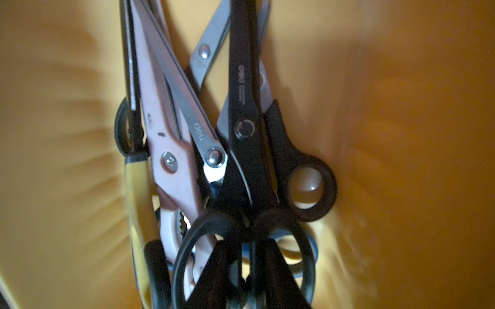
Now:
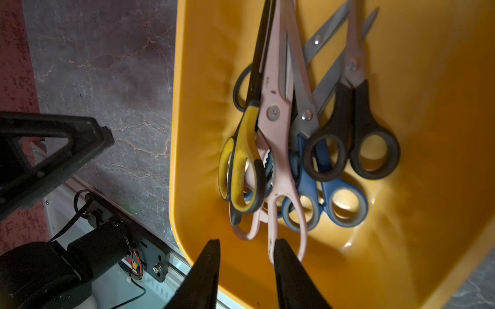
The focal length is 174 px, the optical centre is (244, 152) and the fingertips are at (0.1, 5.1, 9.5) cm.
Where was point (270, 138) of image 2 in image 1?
[174, 195]
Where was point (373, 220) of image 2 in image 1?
[326, 260]
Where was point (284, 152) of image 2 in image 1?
[197, 212]
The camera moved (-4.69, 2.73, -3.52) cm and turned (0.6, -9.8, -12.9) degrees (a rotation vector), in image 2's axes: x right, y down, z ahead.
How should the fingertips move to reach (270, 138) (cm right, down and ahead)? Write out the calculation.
Match in image 1: (174, 195)
Lens distortion: small
With the camera's turn undone = (174, 195) rotated by (-0.6, 9.8, 12.9) degrees = (199, 182)
Shift in x = 199 - 270 = -71 px
Pixels from centre = 199 - 244 = -45 px
Depth = (focal length * move right - pixels from centre * move ahead) / shift = (174 * (-4.69) - (-45) * (-3.52)) / (-71) = (-816.06 - 158.4) / (-71) = -974.46 / (-71) = 13.7 cm
Right of the camera = (x - centre x) * depth / focal length = (270 - 244) * 13.7 / 174 = 2.0 cm
Down from the camera = (y - centre y) * depth / focal length = (138 - 152) * 13.7 / 174 = -1.1 cm
Offset = (right, down, depth) - fingertips = (2.0, -1.1, 13.7) - (0.1, 5.1, 9.5) = (1.9, -6.2, 4.2) cm
Between the fingers? no
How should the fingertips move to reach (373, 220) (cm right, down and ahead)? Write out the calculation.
Match in image 1: (326, 260)
Lens distortion: small
With the camera's turn undone = (326, 260) rotated by (-0.6, 9.8, 12.9) degrees = (336, 293)
Shift in y = 293 - 220 = 73 px
Pixels from centre = 293 - 152 = 141 px
Depth = (focal length * move down - pixels from centre * move ahead) / shift = (174 * 2.73 - 141 * (-3.52)) / 73 = (475.02 - (-496.32)) / 73 = 971.34 / 73 = 13.3 cm
Right of the camera: about 9.9 cm
Down from the camera: about 4.9 cm
Offset = (right, down, depth) - fingertips = (9.9, 4.9, 13.3) - (0.1, 5.1, 9.5) = (9.8, -0.2, 3.8) cm
Between the fingers? no
